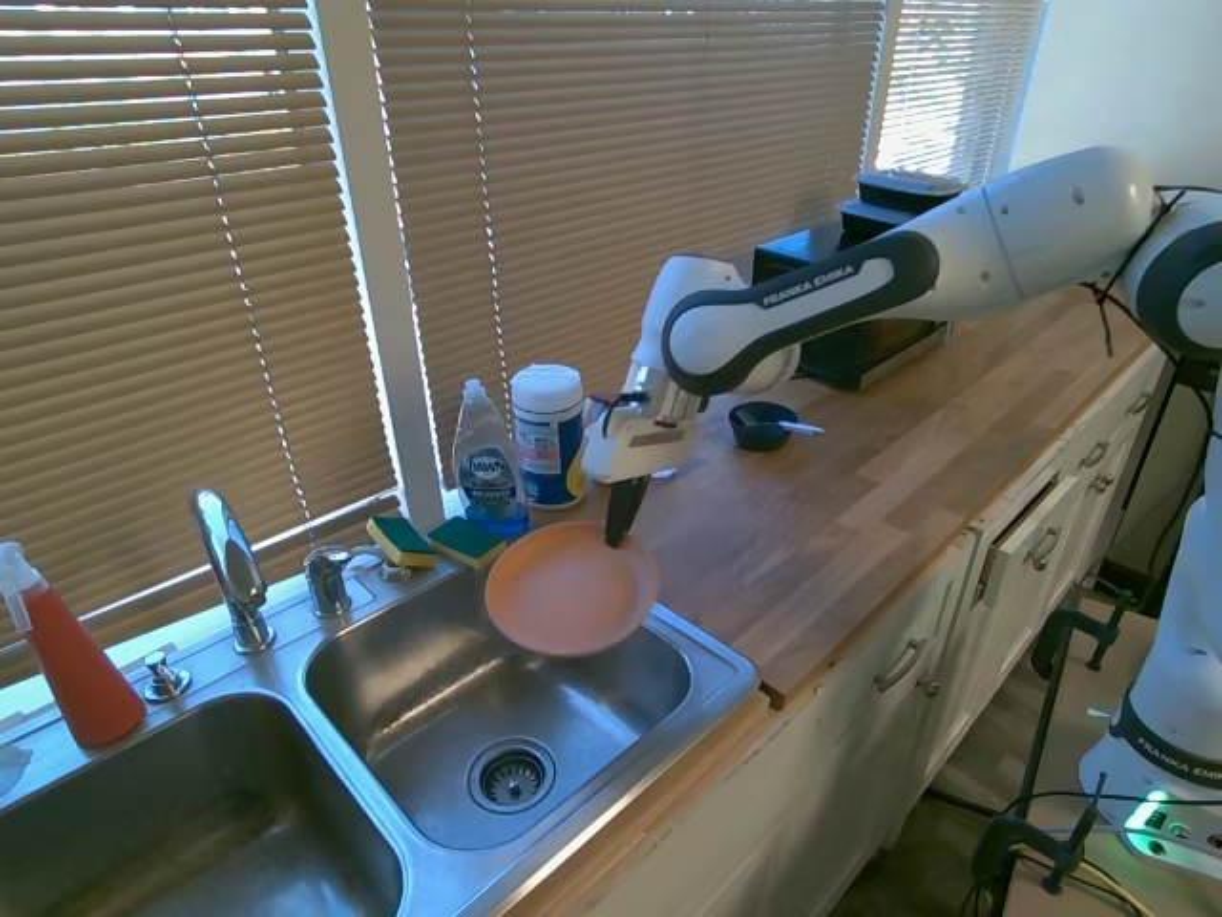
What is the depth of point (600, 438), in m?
0.82
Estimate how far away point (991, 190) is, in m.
0.66
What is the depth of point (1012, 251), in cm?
63.8
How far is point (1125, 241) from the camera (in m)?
0.62
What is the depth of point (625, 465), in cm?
84.3
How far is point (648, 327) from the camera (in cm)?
84.3
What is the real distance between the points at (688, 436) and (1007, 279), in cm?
40.8
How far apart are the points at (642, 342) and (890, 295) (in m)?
0.29
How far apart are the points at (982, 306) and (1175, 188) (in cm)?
19.0
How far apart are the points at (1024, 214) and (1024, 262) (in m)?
0.04
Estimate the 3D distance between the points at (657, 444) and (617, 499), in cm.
8.2
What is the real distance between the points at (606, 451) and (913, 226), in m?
0.36
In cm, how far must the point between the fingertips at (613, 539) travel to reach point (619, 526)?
2.7
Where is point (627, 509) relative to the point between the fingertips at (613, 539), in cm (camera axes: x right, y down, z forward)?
1.6, -3.9, -2.8
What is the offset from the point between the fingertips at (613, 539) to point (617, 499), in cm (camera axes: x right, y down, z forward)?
0.4, -5.0, -2.8
